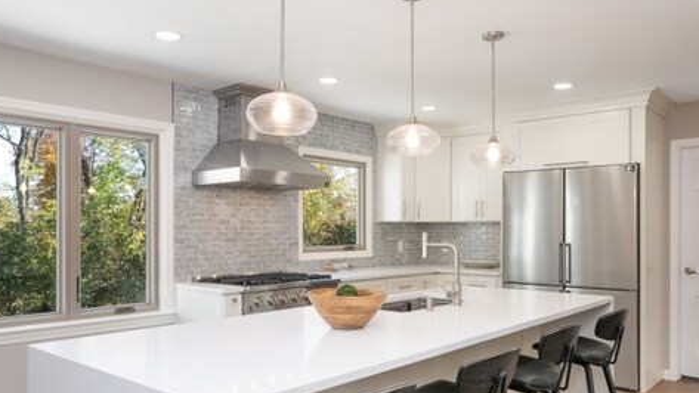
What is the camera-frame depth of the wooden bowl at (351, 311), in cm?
228.9
